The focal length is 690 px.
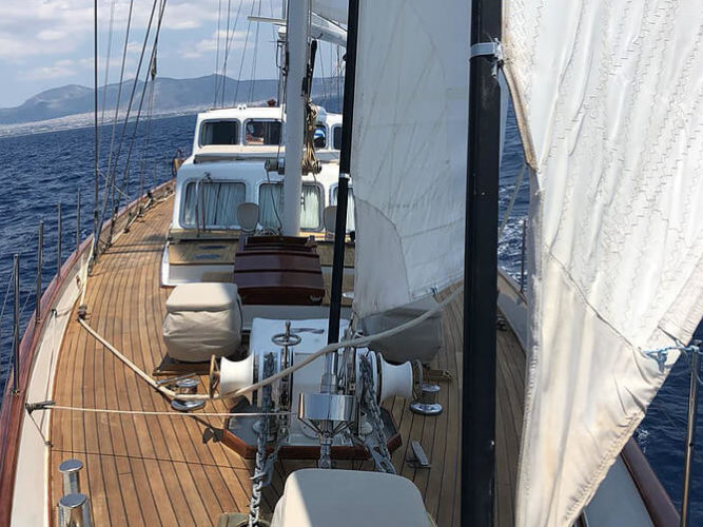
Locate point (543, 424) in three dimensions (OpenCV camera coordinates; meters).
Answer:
(0.37, 0.31, 1.33)

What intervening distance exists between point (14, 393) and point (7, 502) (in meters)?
1.13

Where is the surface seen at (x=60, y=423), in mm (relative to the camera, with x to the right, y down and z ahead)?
(-1824, 1001, 4324)

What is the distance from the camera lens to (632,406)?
1239mm

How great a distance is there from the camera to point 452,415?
178 inches

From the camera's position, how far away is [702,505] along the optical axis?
6.08 metres

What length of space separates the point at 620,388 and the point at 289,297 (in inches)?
177

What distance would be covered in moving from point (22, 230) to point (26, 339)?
14982 millimetres

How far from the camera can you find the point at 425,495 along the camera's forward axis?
3.65 meters

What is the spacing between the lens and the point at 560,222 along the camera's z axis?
1.32m

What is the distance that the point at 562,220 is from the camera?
1.32 m

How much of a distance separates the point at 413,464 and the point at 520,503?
105 inches

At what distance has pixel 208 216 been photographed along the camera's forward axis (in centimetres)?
802

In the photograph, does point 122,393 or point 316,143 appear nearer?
point 122,393

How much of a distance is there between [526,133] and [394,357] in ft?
12.2

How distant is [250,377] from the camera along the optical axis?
388 cm

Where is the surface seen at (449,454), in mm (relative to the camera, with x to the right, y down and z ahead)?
(577, 1127, 4057)

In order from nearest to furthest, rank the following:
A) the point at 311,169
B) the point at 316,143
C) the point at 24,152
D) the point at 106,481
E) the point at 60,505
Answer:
1. the point at 60,505
2. the point at 106,481
3. the point at 311,169
4. the point at 316,143
5. the point at 24,152

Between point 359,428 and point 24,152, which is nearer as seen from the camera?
point 359,428

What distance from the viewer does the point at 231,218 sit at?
318 inches

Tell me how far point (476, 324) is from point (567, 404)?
0.82 ft

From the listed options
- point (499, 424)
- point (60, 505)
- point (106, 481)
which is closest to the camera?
point (60, 505)

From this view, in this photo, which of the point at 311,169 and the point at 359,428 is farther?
the point at 311,169
